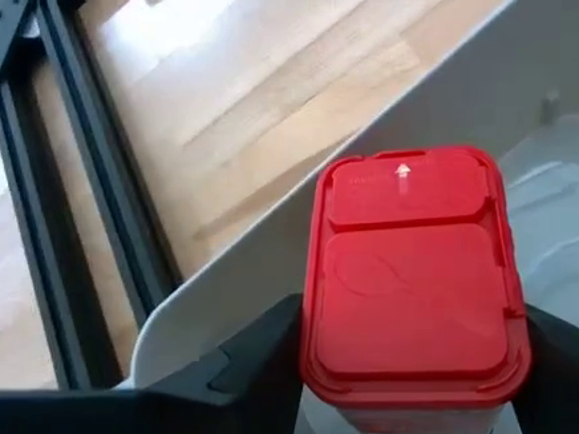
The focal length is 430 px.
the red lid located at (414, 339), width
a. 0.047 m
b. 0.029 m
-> a. 0.047 m
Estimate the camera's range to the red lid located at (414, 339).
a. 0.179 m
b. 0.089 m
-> b. 0.089 m
